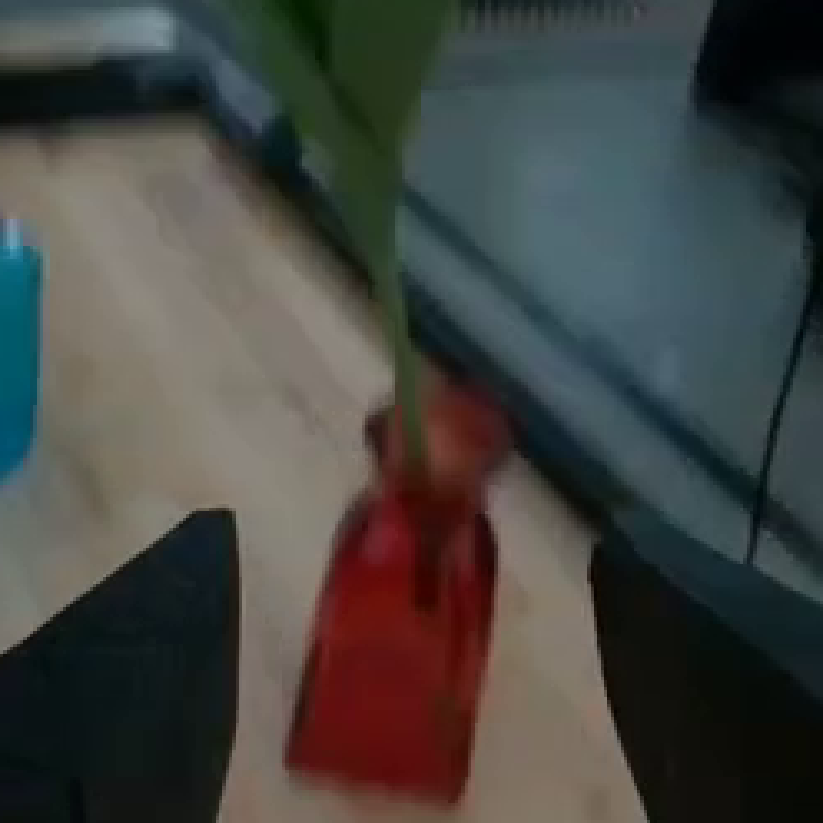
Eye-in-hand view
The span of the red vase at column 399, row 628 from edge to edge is 4.3 centimetres.
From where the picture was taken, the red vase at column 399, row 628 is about 27.9 centimetres away.
